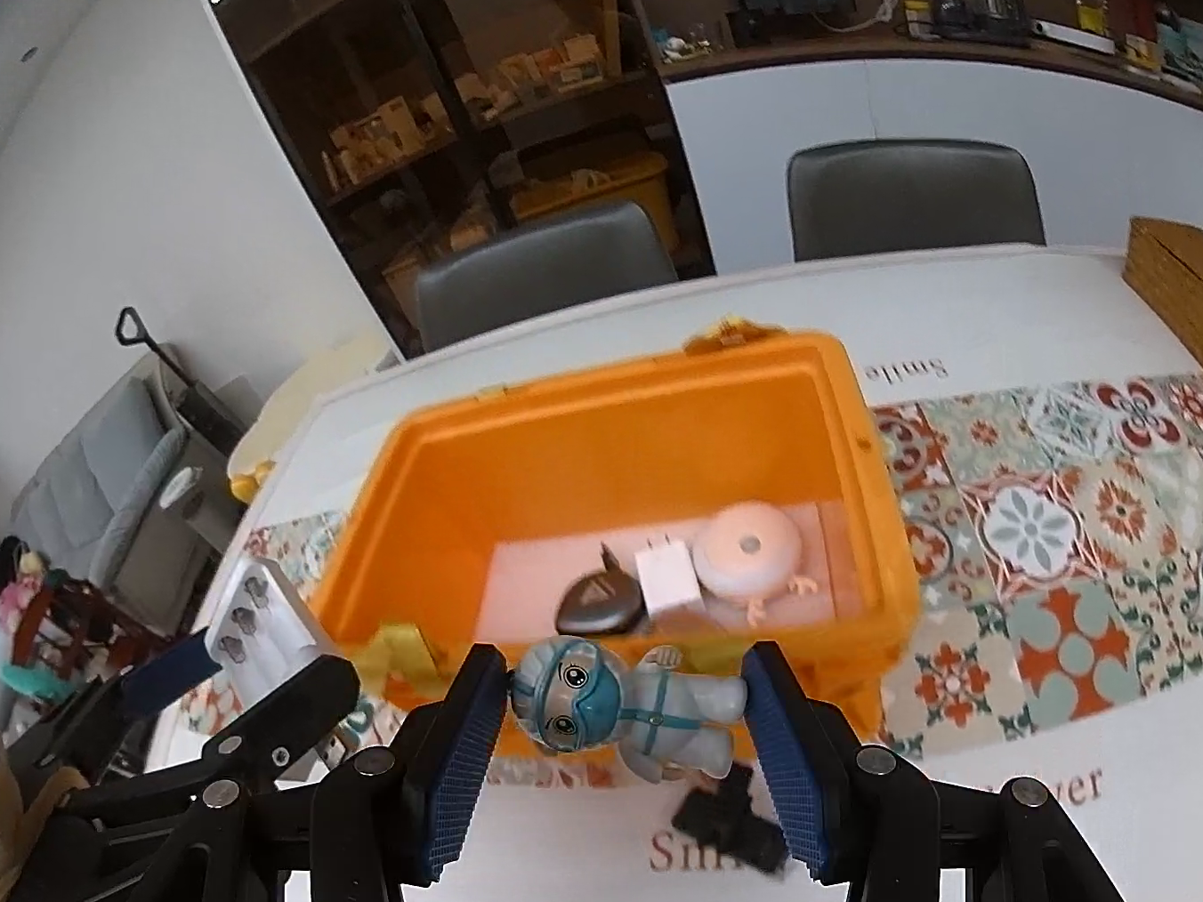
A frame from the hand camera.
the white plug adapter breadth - 0.036 metres.
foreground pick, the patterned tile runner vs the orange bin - The orange bin.
